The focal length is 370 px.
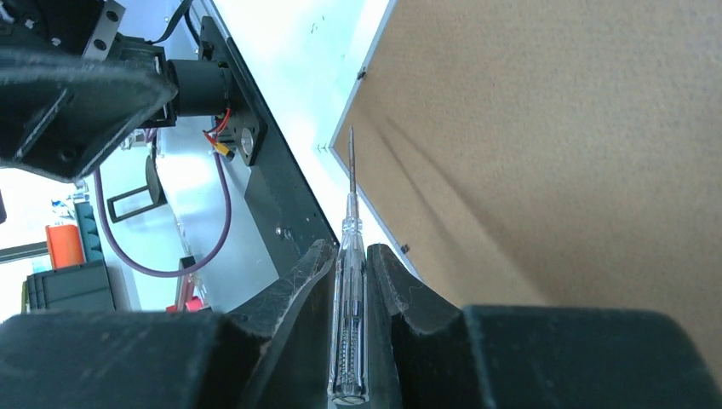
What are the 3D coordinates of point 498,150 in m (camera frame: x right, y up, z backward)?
(0.061, 0.023, -0.161)

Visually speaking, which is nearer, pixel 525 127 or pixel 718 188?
pixel 718 188

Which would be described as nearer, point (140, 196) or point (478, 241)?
point (478, 241)

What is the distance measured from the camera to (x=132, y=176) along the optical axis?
245.4cm

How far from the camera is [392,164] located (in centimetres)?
21.6

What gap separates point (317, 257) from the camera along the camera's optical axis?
11.9cm

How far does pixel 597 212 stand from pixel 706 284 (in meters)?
0.036

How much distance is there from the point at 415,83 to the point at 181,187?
67.6 cm

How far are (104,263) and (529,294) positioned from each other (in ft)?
8.402

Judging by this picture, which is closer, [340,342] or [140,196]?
[340,342]

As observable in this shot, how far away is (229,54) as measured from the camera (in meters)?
0.417

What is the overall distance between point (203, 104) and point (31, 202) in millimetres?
2925

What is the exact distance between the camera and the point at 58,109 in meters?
0.143

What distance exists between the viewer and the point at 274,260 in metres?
0.425

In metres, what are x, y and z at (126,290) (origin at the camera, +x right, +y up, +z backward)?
(-1.373, -0.510, -2.168)

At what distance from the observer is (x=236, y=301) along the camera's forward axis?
1.939ft

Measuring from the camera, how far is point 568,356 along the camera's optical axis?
0.100 feet
